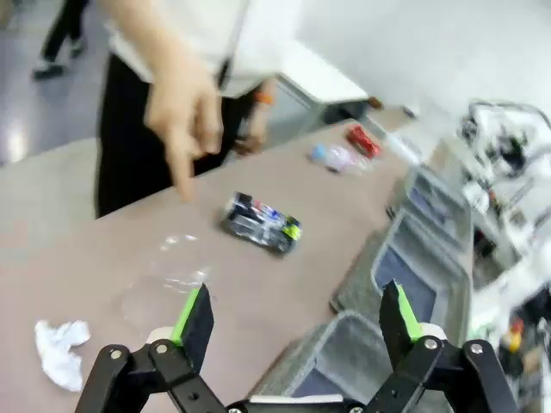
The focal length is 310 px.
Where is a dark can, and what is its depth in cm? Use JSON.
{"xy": [260, 222], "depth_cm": 43.9}
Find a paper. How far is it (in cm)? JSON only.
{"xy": [60, 348], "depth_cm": 21.6}
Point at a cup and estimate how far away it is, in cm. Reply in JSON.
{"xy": [164, 288], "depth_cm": 34.0}
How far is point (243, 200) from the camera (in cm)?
43.2
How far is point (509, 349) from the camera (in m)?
0.758
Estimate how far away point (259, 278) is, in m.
0.418
